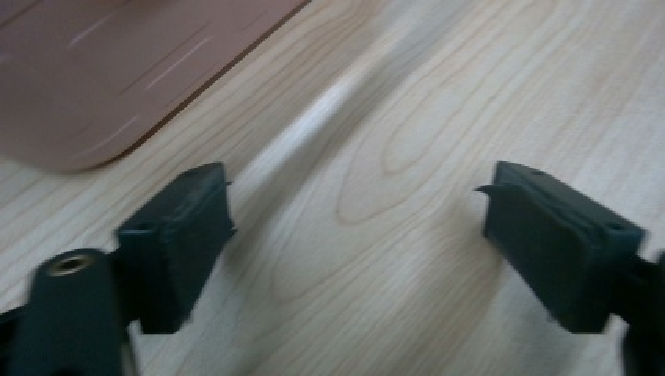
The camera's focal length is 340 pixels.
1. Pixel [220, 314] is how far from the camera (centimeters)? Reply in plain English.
Pixel [220, 314] is at a depth of 10.0 cm.
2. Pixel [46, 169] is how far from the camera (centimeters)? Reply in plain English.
Pixel [46, 169] is at a depth of 11.2 cm.
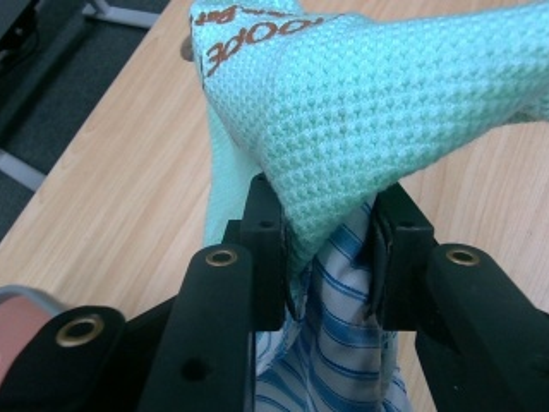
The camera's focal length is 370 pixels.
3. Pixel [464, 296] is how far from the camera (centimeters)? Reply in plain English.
Pixel [464, 296] is at a depth of 6.2 cm.
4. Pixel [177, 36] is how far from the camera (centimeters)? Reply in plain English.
Pixel [177, 36] is at a depth of 43.9 cm.
